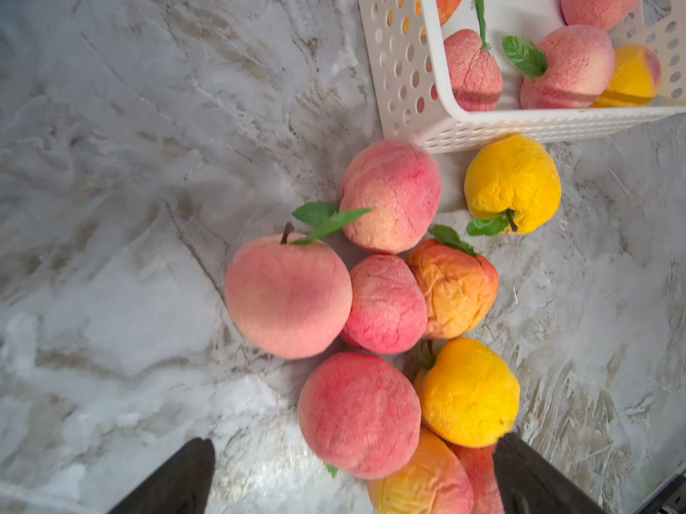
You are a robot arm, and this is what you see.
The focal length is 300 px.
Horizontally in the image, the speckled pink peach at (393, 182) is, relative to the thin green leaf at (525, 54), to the left.
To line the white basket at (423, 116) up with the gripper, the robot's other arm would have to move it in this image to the left.
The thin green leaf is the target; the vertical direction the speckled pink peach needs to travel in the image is up.
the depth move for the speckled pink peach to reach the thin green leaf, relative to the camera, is farther
